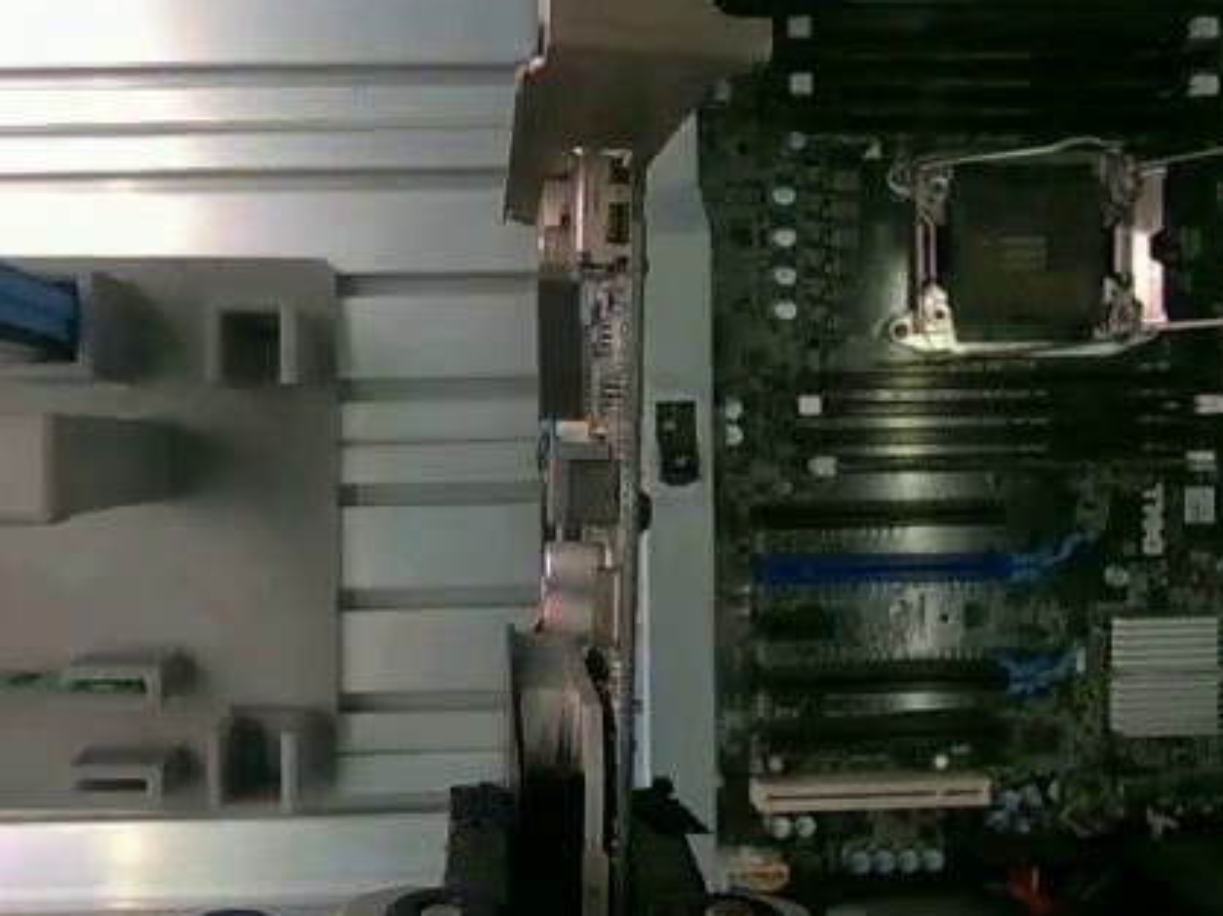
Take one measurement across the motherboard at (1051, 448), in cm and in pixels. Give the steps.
Actual span: about 30.1 cm
Opposite edges: (1039, 27), (1063, 835)
Span in pixels = sqrt((1063 - 1039)^2 + (835 - 27)^2) = 808 px
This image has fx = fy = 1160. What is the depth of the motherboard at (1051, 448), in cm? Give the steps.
Depth = focal length * actual span / span in pixels = 1160 * 30.1 / 808 = 43.2 cm
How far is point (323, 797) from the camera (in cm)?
44.4
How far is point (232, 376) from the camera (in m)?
0.400
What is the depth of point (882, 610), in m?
0.428
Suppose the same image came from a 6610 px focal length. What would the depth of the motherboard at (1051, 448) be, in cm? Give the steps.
Depth = focal length * actual span / span in pixels = 6610 * 30.1 / 808 = 246.2 cm
